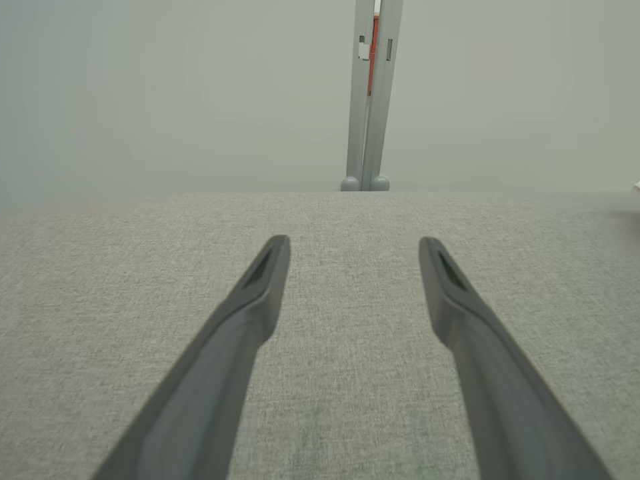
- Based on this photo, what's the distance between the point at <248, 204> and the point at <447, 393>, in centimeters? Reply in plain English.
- ~23.9 cm
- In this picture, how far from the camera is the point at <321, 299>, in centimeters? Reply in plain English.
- 21.5 cm, roughly.
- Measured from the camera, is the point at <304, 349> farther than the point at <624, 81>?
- No.
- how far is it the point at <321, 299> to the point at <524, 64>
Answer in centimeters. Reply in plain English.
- Estimated: 64.0 cm.
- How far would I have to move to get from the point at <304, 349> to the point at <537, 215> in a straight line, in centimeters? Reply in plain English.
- 27.8 cm or so.
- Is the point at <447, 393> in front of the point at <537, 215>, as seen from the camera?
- Yes.
